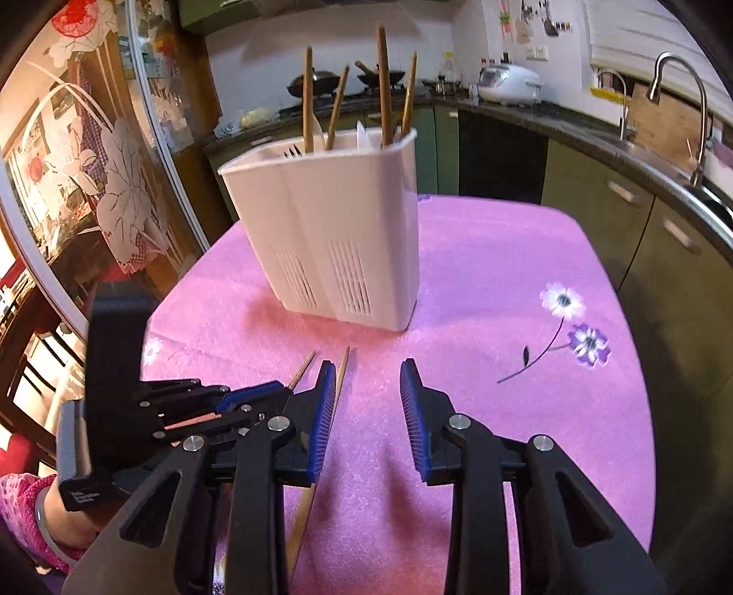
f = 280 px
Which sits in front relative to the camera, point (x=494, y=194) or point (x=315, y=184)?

point (x=315, y=184)

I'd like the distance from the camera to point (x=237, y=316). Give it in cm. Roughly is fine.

29cm

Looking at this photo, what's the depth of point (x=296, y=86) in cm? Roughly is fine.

120cm

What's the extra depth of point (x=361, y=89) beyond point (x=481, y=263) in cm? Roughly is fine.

123cm

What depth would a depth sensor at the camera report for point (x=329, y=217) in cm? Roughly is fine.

17cm

